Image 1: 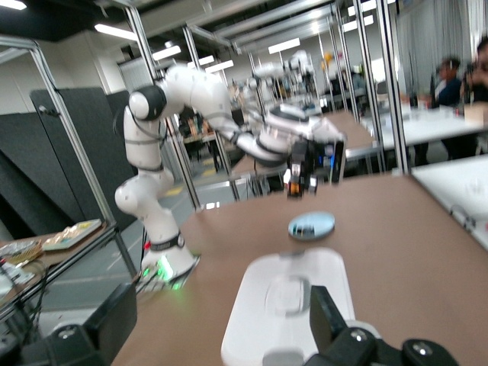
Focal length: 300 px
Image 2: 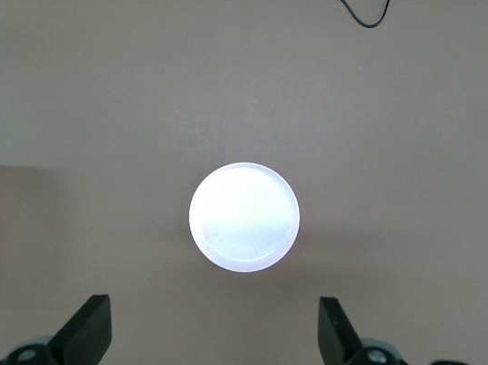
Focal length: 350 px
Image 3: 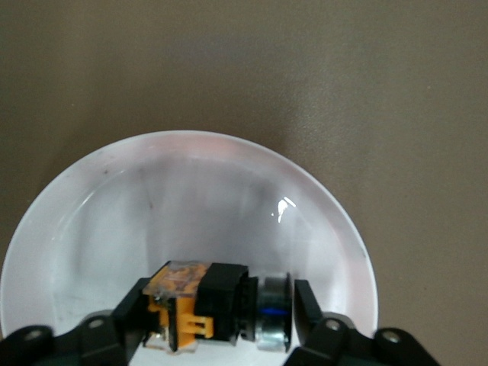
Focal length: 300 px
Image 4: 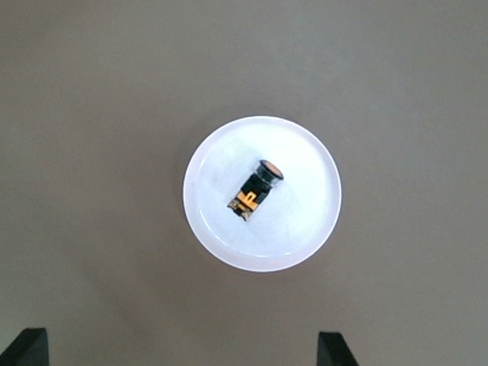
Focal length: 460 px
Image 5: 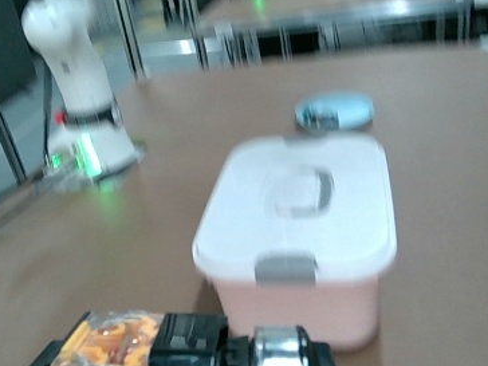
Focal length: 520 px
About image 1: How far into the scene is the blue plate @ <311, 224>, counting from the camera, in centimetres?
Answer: 116.7
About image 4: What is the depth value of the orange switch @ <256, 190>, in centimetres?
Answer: 53.1
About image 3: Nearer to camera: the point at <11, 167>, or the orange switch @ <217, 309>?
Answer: orange switch @ <217, 309>
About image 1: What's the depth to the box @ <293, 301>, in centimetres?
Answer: 58.2
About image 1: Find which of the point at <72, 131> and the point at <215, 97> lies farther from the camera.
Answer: point at <72, 131>
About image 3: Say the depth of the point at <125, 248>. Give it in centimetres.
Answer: 15.8
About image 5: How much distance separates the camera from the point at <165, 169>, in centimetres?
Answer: 114.9
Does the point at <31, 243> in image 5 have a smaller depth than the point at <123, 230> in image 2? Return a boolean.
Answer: false
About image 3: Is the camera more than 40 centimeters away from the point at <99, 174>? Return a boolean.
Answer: false
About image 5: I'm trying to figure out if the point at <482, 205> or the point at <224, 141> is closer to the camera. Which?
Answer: point at <482, 205>
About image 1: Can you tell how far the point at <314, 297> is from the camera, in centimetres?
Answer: 14.0
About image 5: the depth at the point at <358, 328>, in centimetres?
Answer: 63.2
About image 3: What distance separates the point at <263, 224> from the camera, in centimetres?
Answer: 15.5
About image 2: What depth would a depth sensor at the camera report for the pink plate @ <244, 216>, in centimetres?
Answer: 61.3
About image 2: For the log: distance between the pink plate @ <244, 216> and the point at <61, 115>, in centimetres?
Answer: 37.2
